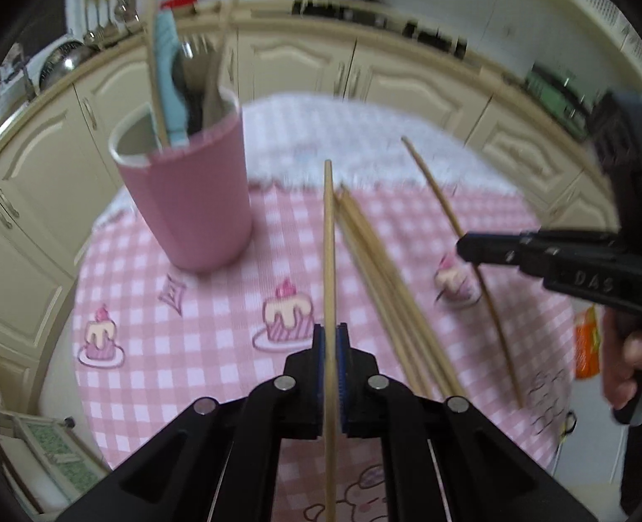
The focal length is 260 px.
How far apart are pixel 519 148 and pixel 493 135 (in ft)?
0.320

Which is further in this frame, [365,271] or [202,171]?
[365,271]

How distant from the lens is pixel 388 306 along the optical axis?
17.7 centimetres

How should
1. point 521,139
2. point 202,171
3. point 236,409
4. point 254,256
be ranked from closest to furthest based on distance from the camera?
point 236,409 → point 202,171 → point 254,256 → point 521,139

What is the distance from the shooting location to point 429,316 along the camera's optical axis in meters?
0.179

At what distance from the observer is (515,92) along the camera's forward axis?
489 millimetres

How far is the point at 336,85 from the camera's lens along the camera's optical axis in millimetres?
656

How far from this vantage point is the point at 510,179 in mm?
649

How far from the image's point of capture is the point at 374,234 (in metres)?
0.207

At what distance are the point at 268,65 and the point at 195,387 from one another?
2.955 feet

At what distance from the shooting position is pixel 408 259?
0.202 metres

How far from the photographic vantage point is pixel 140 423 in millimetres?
110

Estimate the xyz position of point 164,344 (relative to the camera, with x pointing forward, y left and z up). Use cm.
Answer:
(14.2, 10.5, -5.5)

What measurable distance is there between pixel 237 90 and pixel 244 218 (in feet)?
2.916

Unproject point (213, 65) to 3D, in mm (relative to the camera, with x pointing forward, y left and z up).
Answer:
(112, 66, 118)

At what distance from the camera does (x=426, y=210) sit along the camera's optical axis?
0.236m

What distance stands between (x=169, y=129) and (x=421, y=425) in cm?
18.9

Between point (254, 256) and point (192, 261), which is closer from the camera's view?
point (192, 261)

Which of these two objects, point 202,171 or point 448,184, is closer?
point 202,171

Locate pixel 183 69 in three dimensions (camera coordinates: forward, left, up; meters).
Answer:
(0.110, 0.087, 0.120)

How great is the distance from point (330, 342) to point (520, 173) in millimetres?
876

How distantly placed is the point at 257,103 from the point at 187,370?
33.0 cm

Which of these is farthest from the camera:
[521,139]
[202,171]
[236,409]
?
[521,139]
